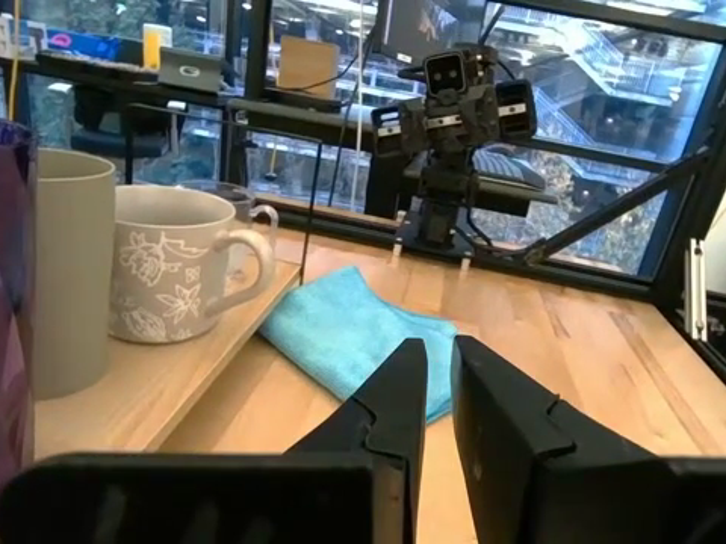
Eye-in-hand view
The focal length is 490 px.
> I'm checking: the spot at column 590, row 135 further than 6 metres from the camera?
nope
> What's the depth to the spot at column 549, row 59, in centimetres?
about 295.6 centimetres
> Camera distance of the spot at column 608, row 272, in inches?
about 29.4 inches
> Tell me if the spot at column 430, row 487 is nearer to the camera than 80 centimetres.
yep
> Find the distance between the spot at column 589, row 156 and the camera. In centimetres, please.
about 302.5 centimetres
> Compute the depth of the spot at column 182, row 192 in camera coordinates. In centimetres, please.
about 41.5 centimetres
